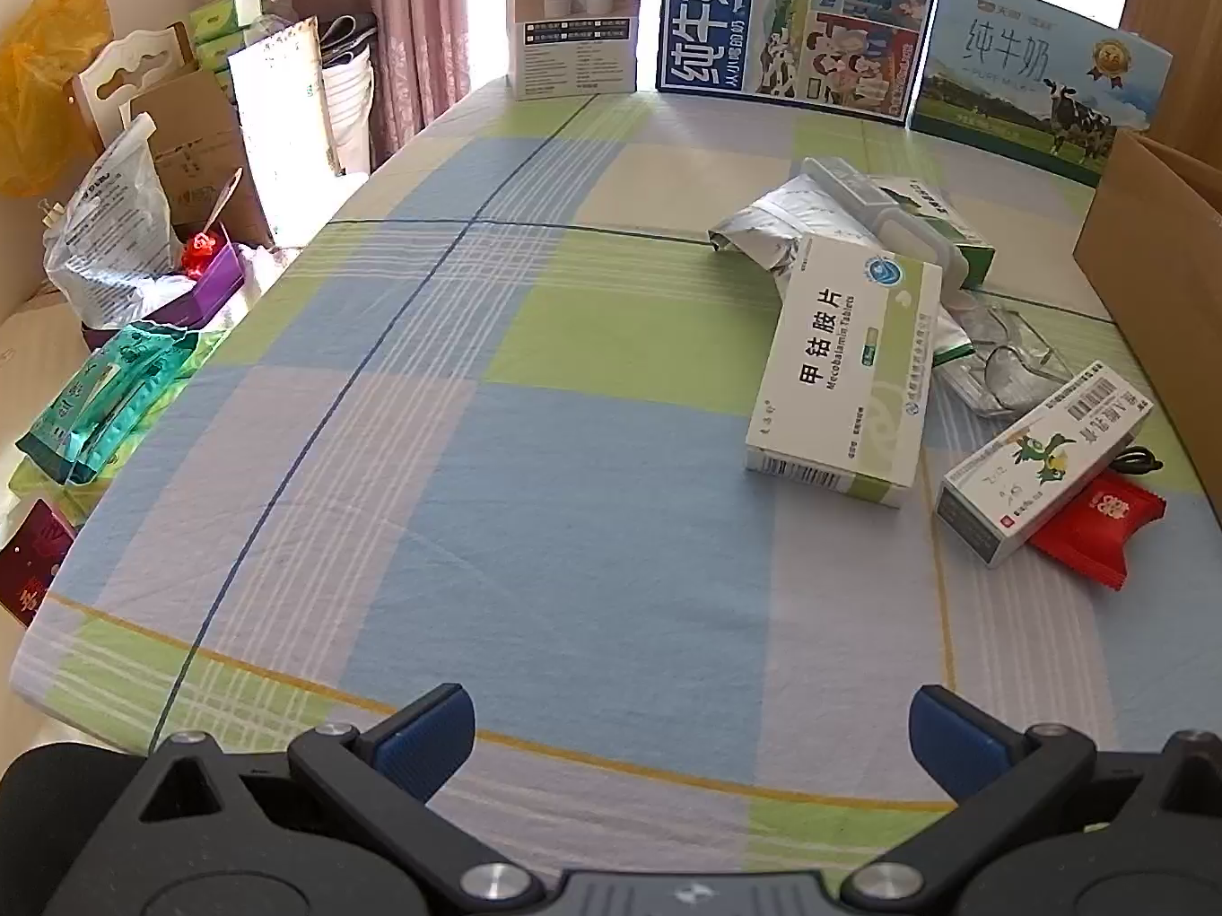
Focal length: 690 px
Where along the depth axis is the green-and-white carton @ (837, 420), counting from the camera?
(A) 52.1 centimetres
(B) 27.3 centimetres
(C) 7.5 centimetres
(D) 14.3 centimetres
(B)

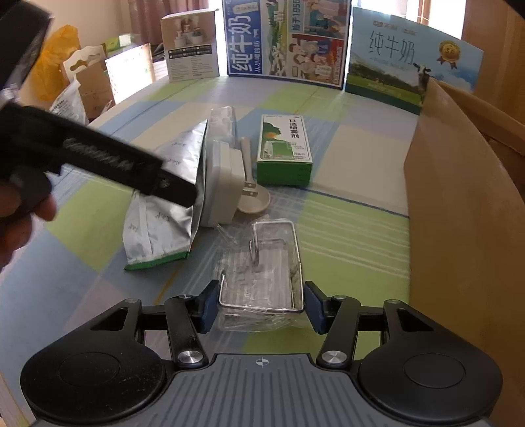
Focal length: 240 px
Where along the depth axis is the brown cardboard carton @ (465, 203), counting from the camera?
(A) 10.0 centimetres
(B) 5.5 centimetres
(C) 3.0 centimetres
(A)

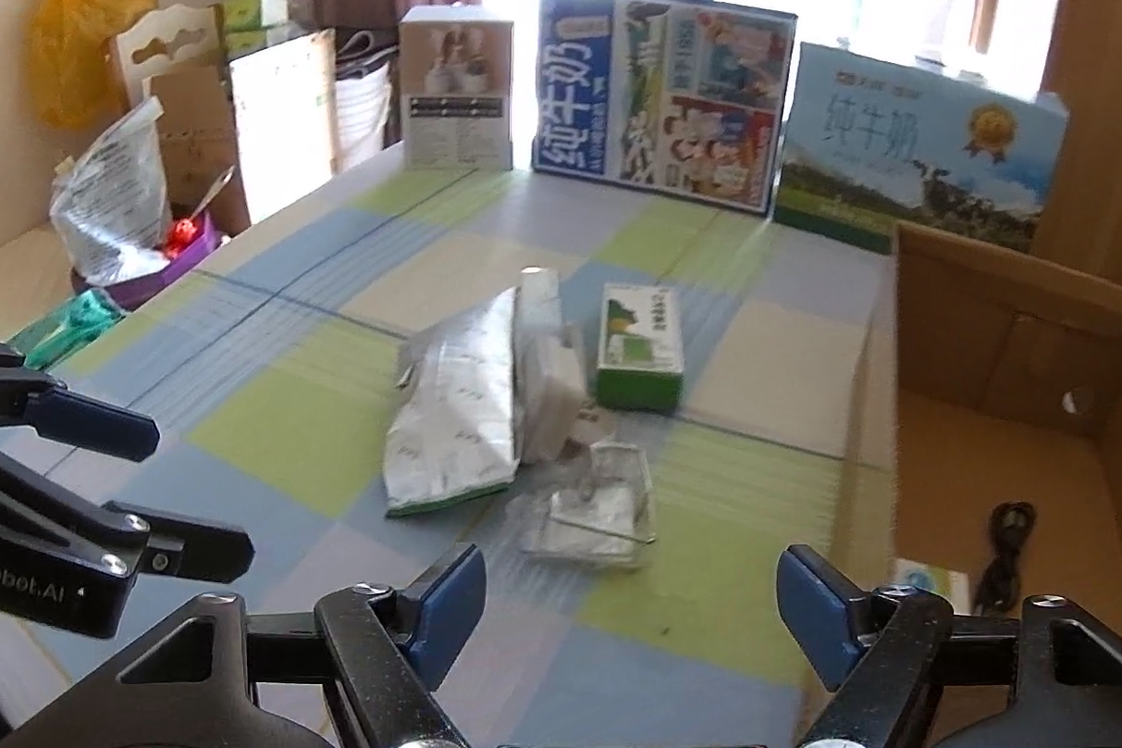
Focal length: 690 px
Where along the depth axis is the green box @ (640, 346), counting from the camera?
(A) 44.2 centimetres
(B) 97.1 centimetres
(A)

